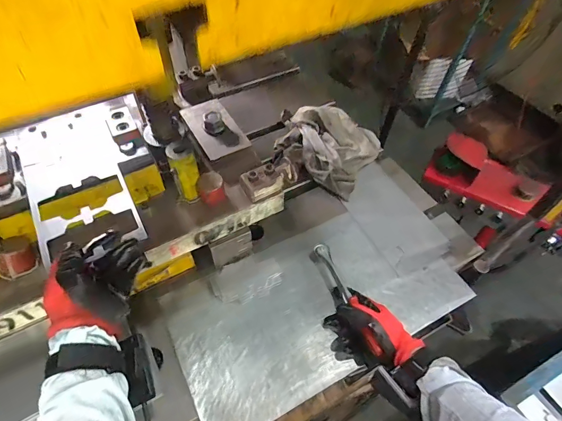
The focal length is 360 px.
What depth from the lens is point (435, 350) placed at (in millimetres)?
1762

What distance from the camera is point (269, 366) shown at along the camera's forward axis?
0.573m

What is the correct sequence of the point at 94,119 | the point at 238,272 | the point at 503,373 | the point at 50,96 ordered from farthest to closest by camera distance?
1. the point at 503,373
2. the point at 238,272
3. the point at 94,119
4. the point at 50,96

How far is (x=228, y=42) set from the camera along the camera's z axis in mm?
224

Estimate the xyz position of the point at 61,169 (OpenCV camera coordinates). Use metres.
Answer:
(-0.318, -0.059, 0.518)

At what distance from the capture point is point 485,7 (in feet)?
6.526

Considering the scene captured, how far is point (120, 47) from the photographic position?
0.193m

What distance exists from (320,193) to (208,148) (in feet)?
0.842

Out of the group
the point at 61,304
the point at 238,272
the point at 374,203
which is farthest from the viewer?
the point at 374,203

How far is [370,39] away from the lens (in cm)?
221.6

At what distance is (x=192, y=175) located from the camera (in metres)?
0.560

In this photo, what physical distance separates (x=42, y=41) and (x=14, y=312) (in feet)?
1.509

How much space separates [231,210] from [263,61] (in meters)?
0.621

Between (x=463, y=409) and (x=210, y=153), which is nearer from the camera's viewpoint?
(x=463, y=409)

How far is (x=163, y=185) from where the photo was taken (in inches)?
23.77

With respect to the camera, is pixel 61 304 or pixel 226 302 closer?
pixel 61 304

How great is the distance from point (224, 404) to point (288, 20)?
518 mm

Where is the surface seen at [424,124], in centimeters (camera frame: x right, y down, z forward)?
(105.8, -63.4, 267.4)

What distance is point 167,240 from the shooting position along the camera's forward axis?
559mm

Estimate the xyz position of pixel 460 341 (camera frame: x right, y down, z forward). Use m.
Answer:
(0.852, 0.622, 1.728)

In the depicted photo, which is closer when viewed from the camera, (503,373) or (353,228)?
(353,228)

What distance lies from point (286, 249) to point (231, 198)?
0.164 metres

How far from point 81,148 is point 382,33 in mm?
2066
